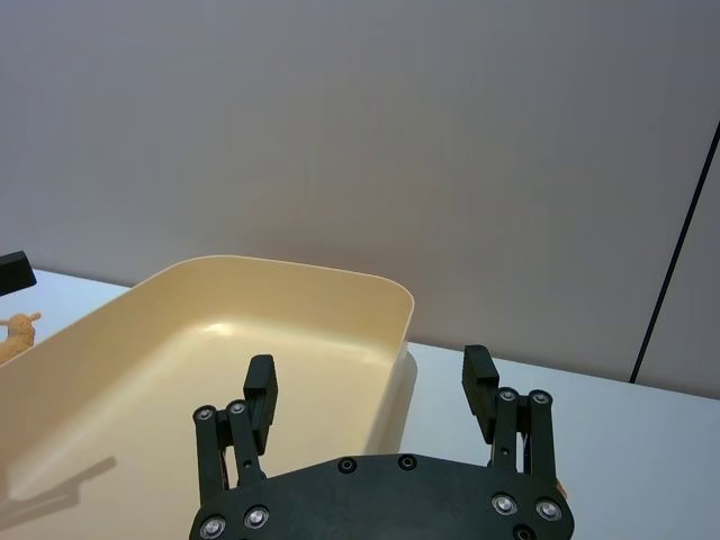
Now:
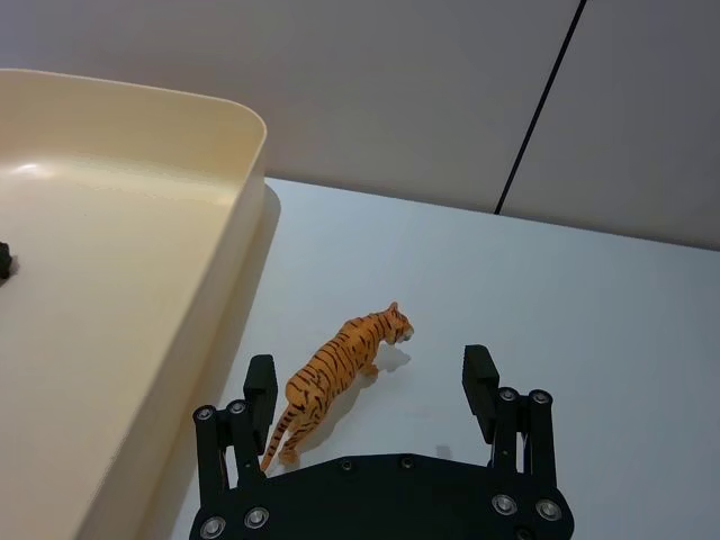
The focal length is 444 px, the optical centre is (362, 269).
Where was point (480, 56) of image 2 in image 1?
[602, 240]
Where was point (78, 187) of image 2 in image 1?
[250, 343]
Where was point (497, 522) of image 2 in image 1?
on the gripper
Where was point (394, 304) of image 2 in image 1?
hidden
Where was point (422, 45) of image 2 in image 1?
[547, 232]
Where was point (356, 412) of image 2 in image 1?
out of view
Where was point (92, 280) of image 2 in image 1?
hidden
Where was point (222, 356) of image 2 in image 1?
hidden
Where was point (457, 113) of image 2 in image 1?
[582, 287]
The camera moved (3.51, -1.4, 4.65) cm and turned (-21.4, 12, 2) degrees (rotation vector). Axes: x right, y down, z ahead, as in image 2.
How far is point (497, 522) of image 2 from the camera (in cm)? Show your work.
Same point in image 1: it moves with the camera, so can't triangulate
Estimated depth ~ 9.9 cm
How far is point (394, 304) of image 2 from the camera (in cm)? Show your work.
Same point in image 1: hidden, so can't triangulate
Estimated depth ~ 26.7 cm
